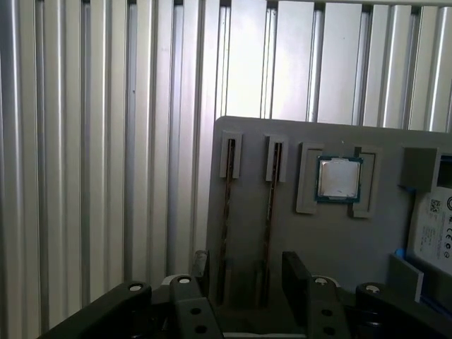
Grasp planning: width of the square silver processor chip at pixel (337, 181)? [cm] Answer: ~3.3 cm
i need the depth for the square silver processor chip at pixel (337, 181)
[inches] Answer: ~8.8 in
